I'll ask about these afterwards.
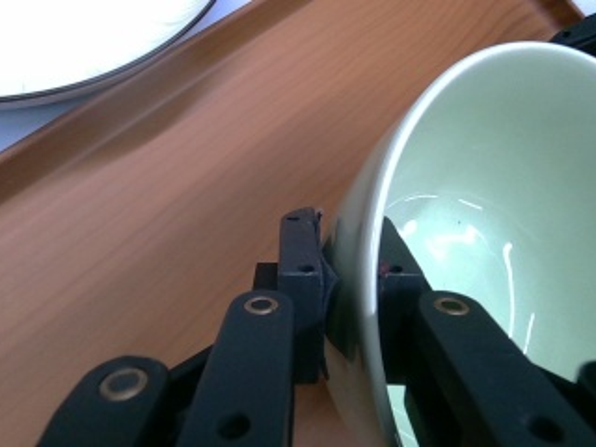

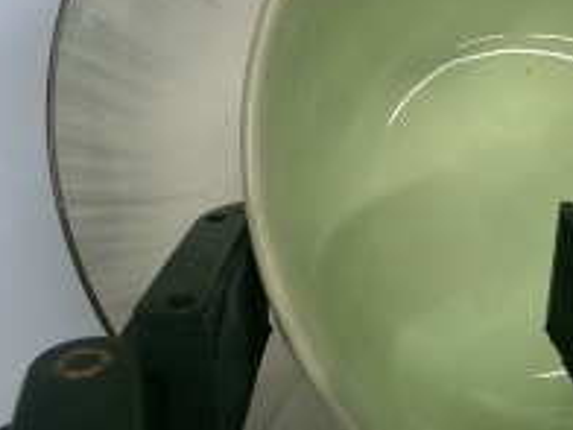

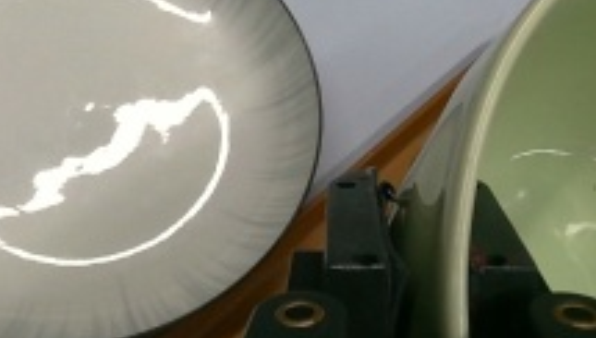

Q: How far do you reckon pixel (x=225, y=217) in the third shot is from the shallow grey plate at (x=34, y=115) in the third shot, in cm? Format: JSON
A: {"value_cm": 8.1}
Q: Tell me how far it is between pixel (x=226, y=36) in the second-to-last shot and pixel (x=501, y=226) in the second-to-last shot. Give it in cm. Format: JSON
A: {"value_cm": 7.7}
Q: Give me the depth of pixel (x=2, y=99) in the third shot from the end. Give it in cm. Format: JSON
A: {"value_cm": 10.5}
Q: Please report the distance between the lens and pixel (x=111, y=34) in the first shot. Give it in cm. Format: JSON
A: {"value_cm": 14.1}
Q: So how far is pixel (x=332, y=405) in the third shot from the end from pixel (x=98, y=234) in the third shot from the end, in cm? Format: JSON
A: {"value_cm": 9.9}
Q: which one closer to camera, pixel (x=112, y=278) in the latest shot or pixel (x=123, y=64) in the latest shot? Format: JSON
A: {"value": "pixel (x=112, y=278) in the latest shot"}
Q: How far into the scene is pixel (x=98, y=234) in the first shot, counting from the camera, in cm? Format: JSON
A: {"value_cm": 13.0}
